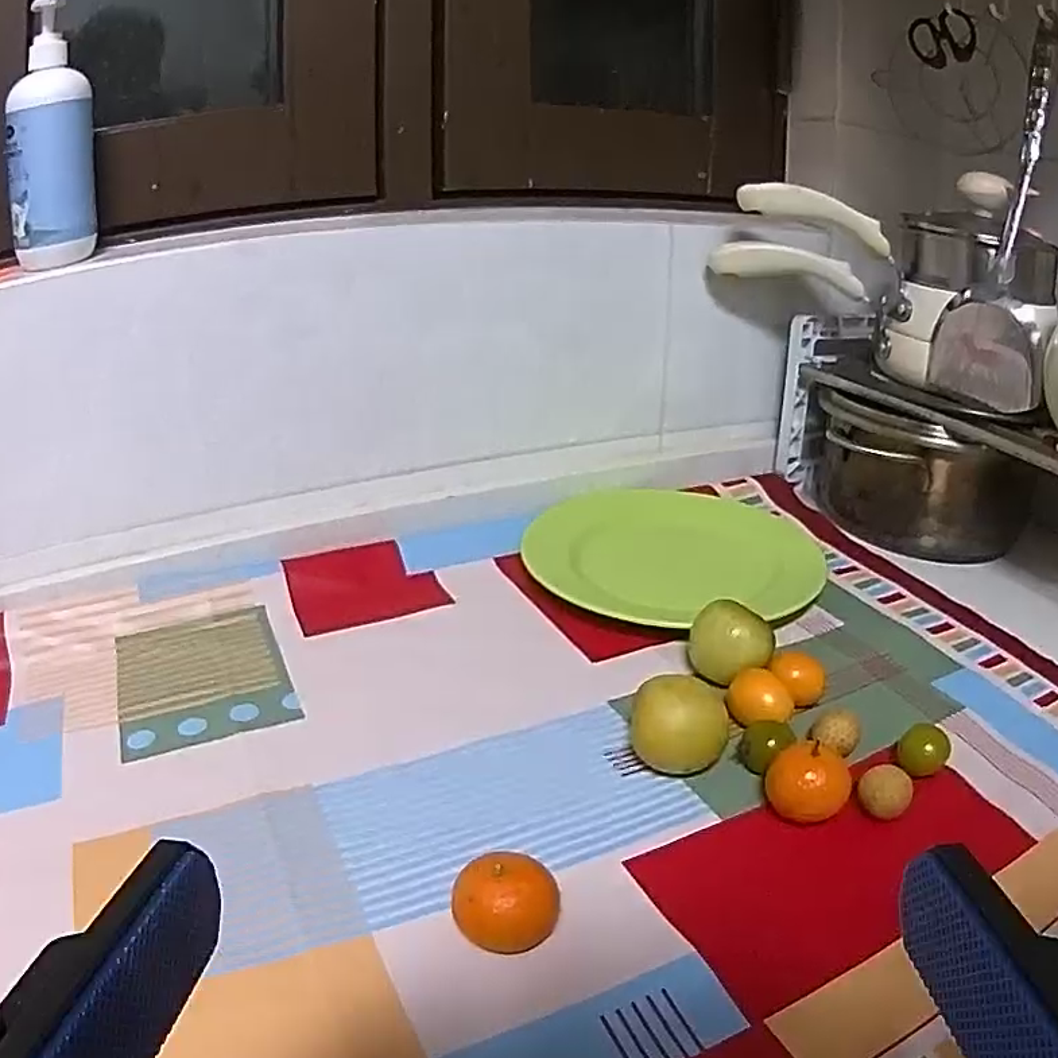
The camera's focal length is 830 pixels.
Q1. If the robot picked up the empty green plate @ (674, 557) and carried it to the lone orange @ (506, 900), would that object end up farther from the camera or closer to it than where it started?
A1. closer

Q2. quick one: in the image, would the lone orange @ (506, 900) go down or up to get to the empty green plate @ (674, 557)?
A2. up

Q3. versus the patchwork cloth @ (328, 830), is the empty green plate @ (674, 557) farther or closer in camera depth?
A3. farther

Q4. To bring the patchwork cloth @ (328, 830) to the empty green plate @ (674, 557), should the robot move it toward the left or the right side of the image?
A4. right

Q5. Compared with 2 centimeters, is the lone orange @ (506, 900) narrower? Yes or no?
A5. no

